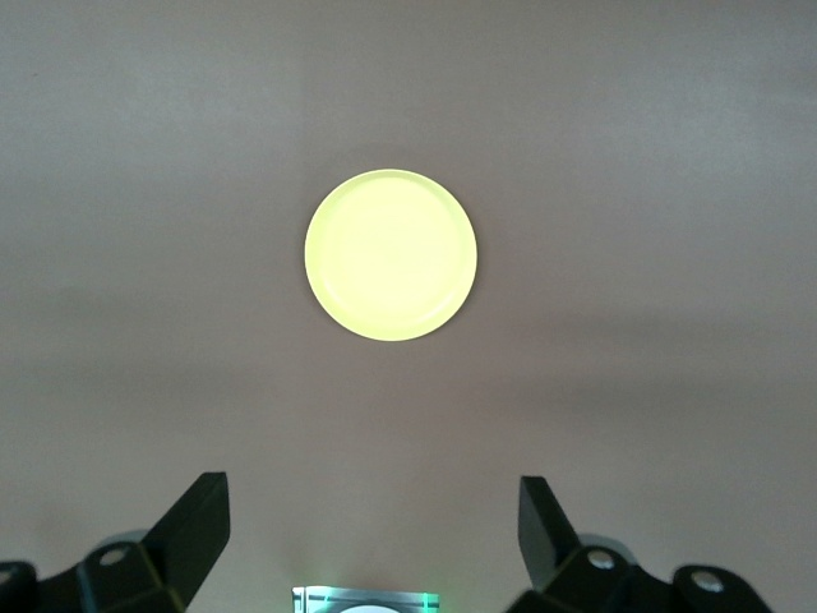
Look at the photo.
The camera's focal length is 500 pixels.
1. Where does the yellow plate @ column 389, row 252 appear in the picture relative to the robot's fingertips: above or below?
In the picture, the yellow plate @ column 389, row 252 is above the robot's fingertips.
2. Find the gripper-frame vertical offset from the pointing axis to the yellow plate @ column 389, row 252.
Move the gripper 77 mm up.
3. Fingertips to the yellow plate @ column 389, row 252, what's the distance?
About 401 mm from the yellow plate.
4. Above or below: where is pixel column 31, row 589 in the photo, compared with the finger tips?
Pixel column 31, row 589 appears below the finger tips in the photo.
